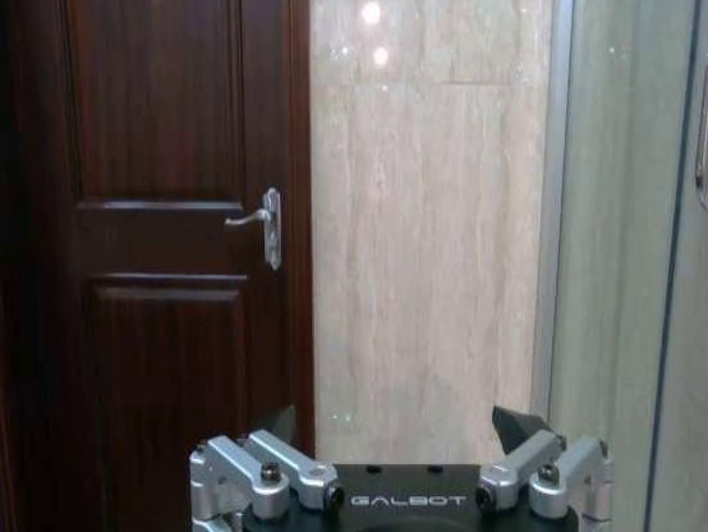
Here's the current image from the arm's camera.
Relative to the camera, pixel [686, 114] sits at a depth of 19.2 in.
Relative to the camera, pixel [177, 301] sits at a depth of 43.3 in.
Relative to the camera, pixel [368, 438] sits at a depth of 38.6 in.
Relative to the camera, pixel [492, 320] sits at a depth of 36.3 in.
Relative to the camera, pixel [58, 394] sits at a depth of 45.5 in.
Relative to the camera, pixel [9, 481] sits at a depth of 42.5 in.
